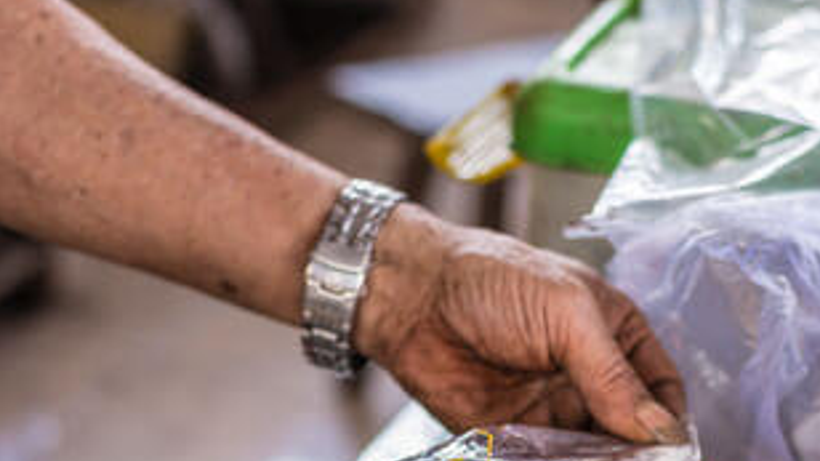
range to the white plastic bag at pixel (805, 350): 998 millimeters.
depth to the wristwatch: 1010 millimeters.
